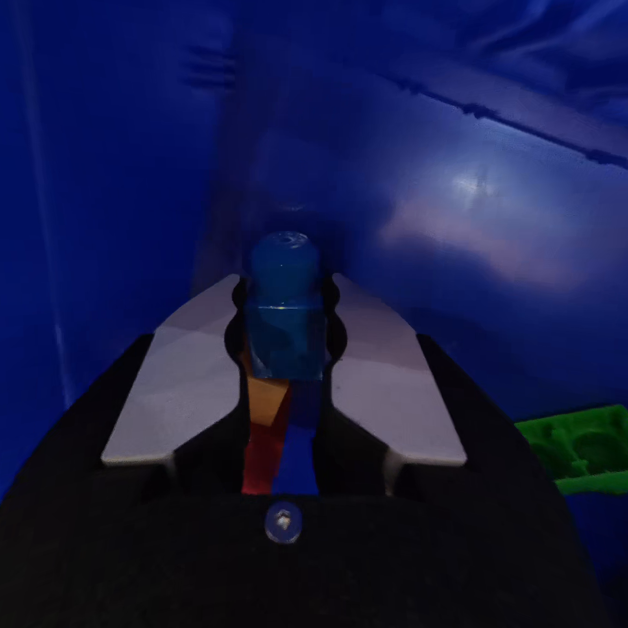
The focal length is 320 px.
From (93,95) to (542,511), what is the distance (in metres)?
0.11

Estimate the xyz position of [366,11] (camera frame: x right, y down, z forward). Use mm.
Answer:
(15, -92, 94)

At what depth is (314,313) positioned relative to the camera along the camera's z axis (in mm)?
120

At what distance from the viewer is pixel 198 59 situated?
9.1cm

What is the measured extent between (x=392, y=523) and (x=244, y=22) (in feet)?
0.45

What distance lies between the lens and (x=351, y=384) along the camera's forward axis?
0.08m

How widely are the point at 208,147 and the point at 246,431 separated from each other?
0.10m

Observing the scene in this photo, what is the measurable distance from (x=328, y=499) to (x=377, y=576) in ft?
0.04

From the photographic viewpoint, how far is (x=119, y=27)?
0.190 ft

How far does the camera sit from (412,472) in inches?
2.49

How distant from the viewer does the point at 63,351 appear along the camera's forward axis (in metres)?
0.08

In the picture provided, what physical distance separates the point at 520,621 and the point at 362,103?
128 mm

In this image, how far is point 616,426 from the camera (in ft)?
0.59

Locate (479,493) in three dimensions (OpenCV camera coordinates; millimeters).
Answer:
(29, 31, 60)

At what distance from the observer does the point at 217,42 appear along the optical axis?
9.6cm

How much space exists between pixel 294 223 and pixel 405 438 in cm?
9.5

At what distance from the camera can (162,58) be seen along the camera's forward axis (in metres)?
0.07

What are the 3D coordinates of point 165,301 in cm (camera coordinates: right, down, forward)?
(-6.3, -0.5, 12.8)
